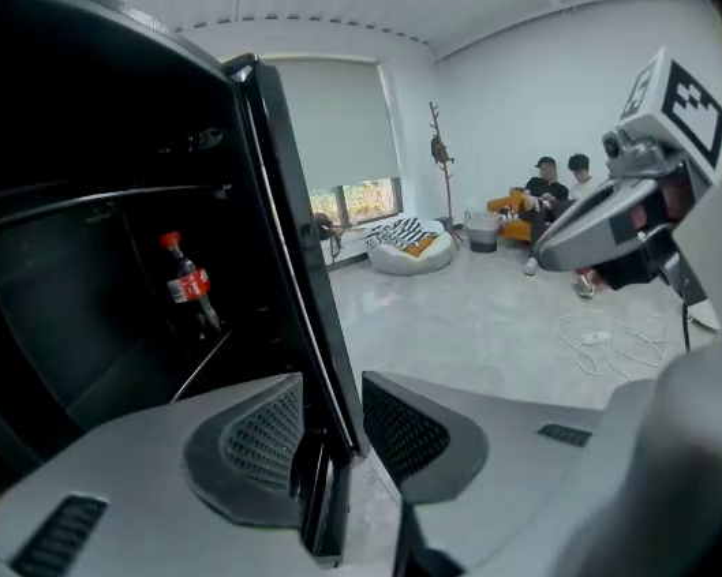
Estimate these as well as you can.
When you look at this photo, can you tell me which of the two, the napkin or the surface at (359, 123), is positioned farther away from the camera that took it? I don't see the napkin anywhere in the frame.
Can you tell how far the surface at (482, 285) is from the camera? 1590 mm.
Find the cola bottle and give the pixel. (189, 285)
